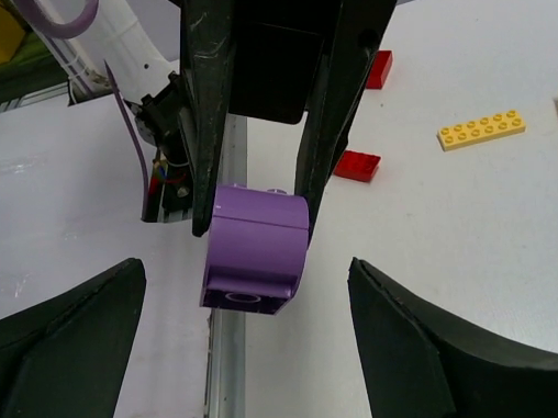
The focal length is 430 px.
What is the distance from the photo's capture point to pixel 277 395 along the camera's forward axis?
16.79 inches

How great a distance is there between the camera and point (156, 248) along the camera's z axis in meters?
0.587

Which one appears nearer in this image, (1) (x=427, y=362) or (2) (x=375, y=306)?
(1) (x=427, y=362)

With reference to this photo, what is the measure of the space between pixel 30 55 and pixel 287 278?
3399 mm

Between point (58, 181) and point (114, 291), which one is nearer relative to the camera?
point (114, 291)

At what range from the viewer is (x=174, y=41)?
0.857 m

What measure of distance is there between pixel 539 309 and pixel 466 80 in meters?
0.346

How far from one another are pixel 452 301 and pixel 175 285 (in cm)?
32.3

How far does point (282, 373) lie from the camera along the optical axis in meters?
0.439

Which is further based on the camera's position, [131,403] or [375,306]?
[131,403]

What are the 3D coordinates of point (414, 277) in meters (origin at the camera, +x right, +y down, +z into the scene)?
(0.145, 0.073, 0.462)

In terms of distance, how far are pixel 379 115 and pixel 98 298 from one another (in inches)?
22.53

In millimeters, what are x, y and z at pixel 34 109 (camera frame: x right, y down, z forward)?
(-551, -226, 952)

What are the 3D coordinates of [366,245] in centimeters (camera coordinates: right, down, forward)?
(10.1, 4.2, 50.2)

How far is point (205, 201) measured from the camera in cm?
15.7

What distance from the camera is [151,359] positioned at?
0.486m

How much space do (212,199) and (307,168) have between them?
3.7cm

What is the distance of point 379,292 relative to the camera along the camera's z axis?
114 mm

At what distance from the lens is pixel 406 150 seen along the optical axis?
0.570 m

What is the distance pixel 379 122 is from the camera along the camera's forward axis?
0.616 m

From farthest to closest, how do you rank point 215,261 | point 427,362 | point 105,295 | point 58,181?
point 58,181
point 215,261
point 105,295
point 427,362

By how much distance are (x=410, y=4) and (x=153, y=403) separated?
74.7 cm

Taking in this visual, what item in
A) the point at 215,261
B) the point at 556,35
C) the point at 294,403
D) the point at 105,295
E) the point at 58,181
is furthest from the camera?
the point at 58,181
